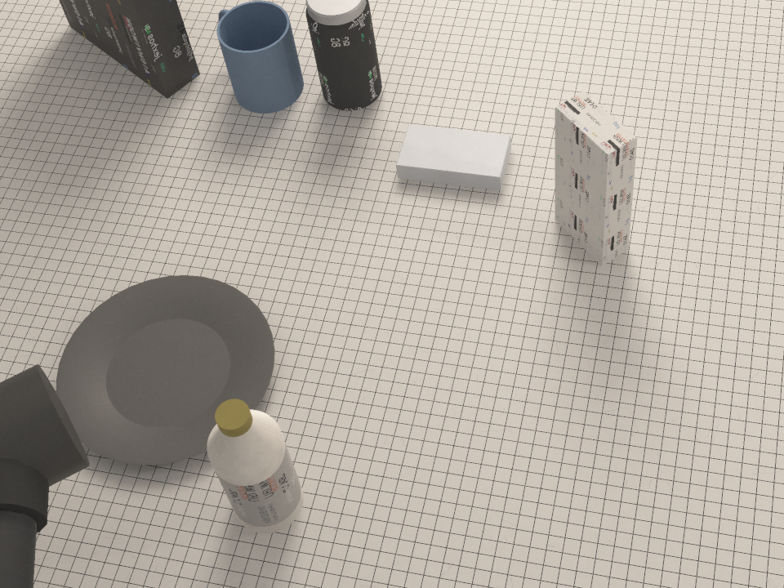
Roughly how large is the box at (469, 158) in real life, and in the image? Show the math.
Actual size ~ 12.0 cm
Edge pixels: (401, 150), (507, 163)
Size in the image = sqrt((507 - 401)**2 + (163 - 150)**2) = 107 px
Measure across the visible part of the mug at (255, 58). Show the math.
Actual size ~ 8.3 cm
Edge pixels: (226, 67), (295, 47)
Size in the image = sqrt((295 - 226)**2 + (67 - 47)**2) = 72 px
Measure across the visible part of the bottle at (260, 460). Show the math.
Actual size ~ 6.4 cm
Edge pixels: (220, 480), (286, 449)
Size in the image = sqrt((286 - 220)**2 + (480 - 449)**2) = 73 px
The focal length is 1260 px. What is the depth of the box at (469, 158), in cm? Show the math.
Depth = focal length * actual size / size in the image = 1260 * 12.0 / 107 = 141.3 cm
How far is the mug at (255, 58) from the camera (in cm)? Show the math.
Depth = focal length * actual size / size in the image = 1260 * 8.3 / 72 = 145.2 cm
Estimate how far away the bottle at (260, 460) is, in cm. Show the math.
Depth = focal length * actual size / size in the image = 1260 * 6.4 / 73 = 110.5 cm
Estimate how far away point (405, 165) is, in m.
1.400
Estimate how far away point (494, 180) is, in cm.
138.3
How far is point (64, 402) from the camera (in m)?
1.278
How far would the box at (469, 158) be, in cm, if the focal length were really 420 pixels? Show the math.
Depth = focal length * actual size / size in the image = 420 * 12.0 / 107 = 47.1 cm
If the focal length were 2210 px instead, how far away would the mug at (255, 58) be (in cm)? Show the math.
Depth = focal length * actual size / size in the image = 2210 * 8.3 / 72 = 254.8 cm
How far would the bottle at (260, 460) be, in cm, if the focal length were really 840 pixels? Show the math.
Depth = focal length * actual size / size in the image = 840 * 6.4 / 73 = 73.6 cm
